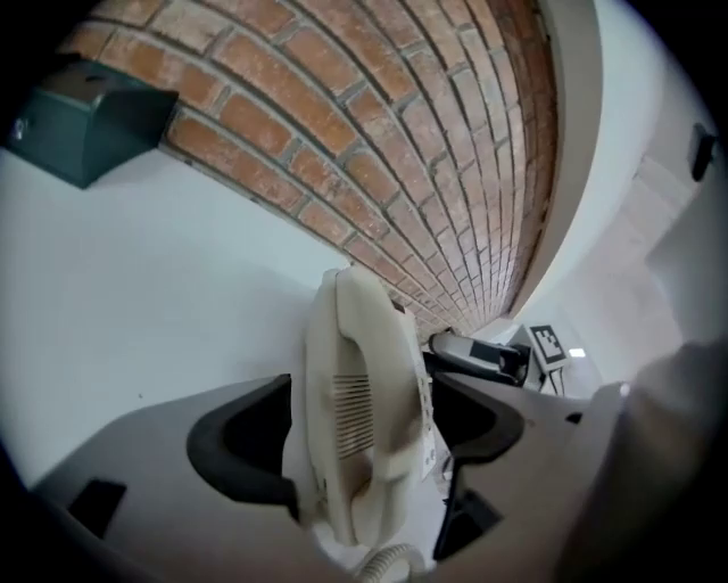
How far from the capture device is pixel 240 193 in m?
0.211

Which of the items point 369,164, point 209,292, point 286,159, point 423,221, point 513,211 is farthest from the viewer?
point 513,211

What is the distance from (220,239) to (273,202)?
0.359 feet

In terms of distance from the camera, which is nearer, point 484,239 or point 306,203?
point 306,203

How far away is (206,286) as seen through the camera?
0.153 meters

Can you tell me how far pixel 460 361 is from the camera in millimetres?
156

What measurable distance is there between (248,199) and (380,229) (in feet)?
0.842

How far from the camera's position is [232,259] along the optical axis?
0.186 meters

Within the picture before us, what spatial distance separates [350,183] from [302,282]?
18.6 cm

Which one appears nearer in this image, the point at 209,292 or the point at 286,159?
the point at 209,292

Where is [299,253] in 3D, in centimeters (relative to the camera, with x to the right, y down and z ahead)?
(-11.0, -6.7, 27.9)

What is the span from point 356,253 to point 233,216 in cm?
25.5

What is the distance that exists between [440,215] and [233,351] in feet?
1.530

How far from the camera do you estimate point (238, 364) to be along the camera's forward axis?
152 mm

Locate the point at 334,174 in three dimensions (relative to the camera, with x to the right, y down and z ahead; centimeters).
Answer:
(-4.7, -19.0, 24.3)

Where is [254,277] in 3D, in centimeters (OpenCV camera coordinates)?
(-14.4, -2.0, 20.3)

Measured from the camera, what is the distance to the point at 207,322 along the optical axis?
143 millimetres

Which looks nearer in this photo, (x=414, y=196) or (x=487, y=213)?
(x=414, y=196)

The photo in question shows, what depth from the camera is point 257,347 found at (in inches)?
6.90

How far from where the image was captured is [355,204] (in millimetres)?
296

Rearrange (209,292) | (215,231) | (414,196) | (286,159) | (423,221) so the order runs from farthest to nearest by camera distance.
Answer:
1. (423,221)
2. (414,196)
3. (286,159)
4. (215,231)
5. (209,292)

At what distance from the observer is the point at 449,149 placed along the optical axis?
0.821 ft

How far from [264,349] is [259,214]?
20.5cm
